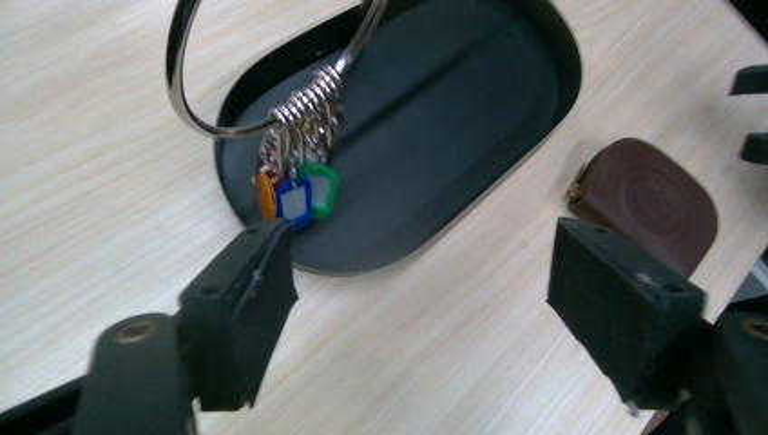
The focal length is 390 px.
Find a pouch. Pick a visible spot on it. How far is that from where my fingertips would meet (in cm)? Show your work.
Where the fingertips would meet: pixel (417, 243), depth ≈ 11.4 cm
Pouch: pixel (649, 198), depth ≈ 29.3 cm
Forward = object depth − fingertip depth = 29.3 − 11.4 = 17.9 cm
Right of the fingertips ≈ 18.9 cm
Down from the fingertips ≈ -2.2 cm
Straight-line distance = √(forward² + right² + down²) = √(17.9² + 18.9² + (-2.2)²) = 26.1 cm
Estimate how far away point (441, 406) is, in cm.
24.5
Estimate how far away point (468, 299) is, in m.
0.266
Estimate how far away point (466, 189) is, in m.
0.287
